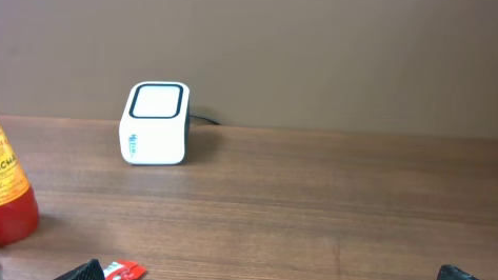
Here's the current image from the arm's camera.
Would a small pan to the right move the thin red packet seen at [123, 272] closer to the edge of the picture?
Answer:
Yes
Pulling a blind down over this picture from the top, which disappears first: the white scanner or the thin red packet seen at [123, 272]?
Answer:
The white scanner
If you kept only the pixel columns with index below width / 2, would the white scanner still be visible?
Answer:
Yes
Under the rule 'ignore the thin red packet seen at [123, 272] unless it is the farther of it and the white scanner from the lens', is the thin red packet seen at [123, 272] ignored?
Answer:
Yes
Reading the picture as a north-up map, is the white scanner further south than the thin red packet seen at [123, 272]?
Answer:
No
